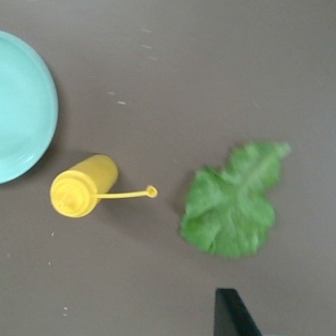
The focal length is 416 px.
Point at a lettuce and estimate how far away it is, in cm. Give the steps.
Position in the image: (234, 202)
Opposite edges: (220, 255), (243, 145)
Size in the image = sqrt((243 - 220)**2 + (255 - 145)**2) = 112 px
Physical size ~ 14.1 cm
Depth = focal length * physical size / size in the image = 416 * 14.1 / 112 = 52.4 cm
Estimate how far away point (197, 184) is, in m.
0.51
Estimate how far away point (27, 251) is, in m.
0.57
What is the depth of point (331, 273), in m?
0.51
